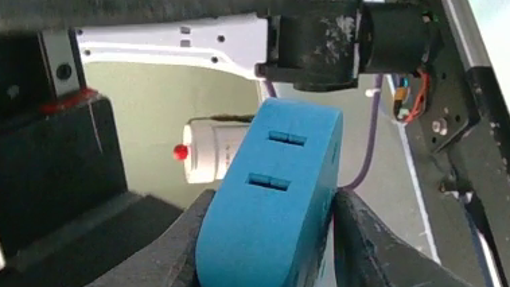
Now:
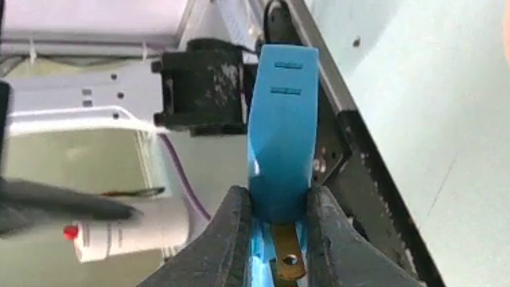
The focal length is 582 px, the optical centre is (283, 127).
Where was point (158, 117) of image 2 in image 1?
[259, 68]
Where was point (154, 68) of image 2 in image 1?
[259, 14]
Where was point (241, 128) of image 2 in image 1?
[353, 80]
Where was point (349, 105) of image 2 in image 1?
[483, 61]
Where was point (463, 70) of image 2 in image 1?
out of view
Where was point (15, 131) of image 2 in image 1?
[114, 67]
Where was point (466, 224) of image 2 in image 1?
out of view
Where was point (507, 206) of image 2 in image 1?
out of view
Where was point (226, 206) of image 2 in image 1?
on the gripper
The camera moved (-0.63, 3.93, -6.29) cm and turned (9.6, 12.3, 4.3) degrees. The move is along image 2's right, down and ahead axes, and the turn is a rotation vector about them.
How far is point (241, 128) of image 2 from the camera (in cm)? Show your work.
Same point in image 1: (353, 80)
Lens distortion: small
Corrected for the turn = (353, 80) rotated by (-9.6, -12.3, -4.3) degrees = (227, 178)
Parallax in y = 178 - 128 = 50 px
Pixels from centre = 178 - 127 = 51 px
Depth = (focal length * move down - pixels from centre * move ahead) / parallax = (582 * 3.93 - 51 * (-6.29)) / 50 = (2287.26 - (-320.79)) / 50 = 2608.05 / 50 = 52.2 cm
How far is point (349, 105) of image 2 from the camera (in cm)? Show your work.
Same point in image 1: (483, 61)
Lens distortion: small
Corrected for the turn = (483, 61) rotated by (-9.6, -12.3, -4.3) degrees = (348, 150)
Parallax in y = 150 - 105 = 45 px
Pixels from centre = 150 - 127 = 23 px
Depth = (focal length * move down - pixels from centre * move ahead) / parallax = (582 * 3.93 - 23 * (-6.29)) / 45 = (2287.26 - (-144.67)) / 45 = 2431.93 / 45 = 54.0 cm
